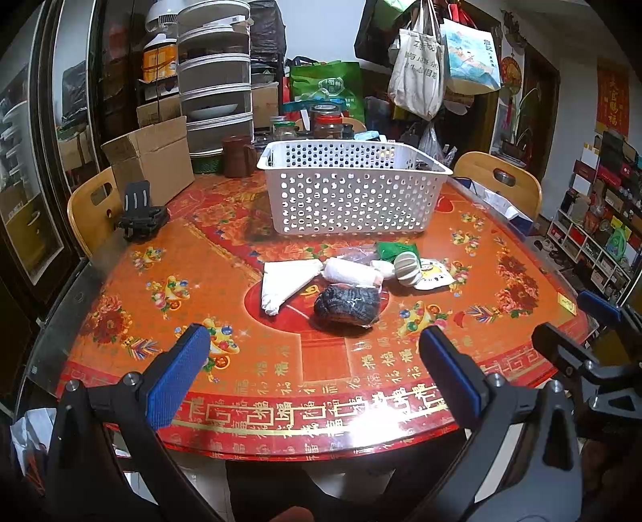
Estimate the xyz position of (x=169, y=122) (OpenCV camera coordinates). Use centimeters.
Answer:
(-35.2, -32.2, 46.2)

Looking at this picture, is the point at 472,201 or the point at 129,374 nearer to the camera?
the point at 129,374

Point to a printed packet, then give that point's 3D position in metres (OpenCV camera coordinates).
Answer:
(433, 277), at (0.163, 0.030, 0.310)

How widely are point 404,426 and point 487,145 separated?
252.1 centimetres

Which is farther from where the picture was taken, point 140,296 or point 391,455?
point 140,296

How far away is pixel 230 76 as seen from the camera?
54.9 centimetres

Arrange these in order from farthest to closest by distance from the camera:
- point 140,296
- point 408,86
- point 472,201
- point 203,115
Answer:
1. point 408,86
2. point 203,115
3. point 472,201
4. point 140,296

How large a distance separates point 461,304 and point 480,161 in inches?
30.12

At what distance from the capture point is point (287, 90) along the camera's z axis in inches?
43.95

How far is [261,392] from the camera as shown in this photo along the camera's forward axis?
20.2 centimetres

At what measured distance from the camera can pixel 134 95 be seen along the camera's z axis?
0.771 meters

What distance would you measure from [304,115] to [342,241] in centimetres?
96.8

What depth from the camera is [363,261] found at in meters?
0.340

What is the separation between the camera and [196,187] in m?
0.600

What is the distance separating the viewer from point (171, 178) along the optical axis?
20.56 inches

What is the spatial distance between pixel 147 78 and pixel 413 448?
4.972 ft

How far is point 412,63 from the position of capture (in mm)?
721

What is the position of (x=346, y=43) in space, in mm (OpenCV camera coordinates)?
(204, -1321, 1111)
